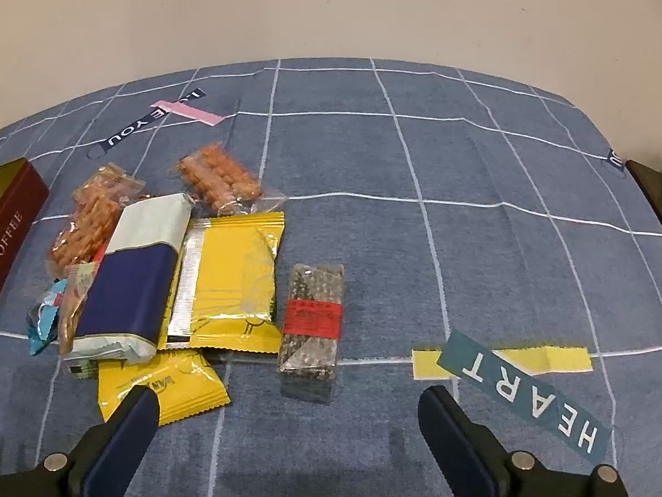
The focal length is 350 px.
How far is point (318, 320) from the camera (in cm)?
16.0
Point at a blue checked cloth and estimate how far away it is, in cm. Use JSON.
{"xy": [471, 204], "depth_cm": 23.6}
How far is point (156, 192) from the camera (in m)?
0.271
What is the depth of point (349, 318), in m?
0.198
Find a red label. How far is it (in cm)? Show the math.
Location: (310, 318)
Edge pixels: (285, 315), (340, 321)
Size in pixels = sqrt((340 - 285)**2 + (321 - 315)**2) = 55 px
Actual size ~ 2.6 cm
Depth = focal length * actual size / size in pixels = 350 * 2.6 / 55 = 16.5 cm
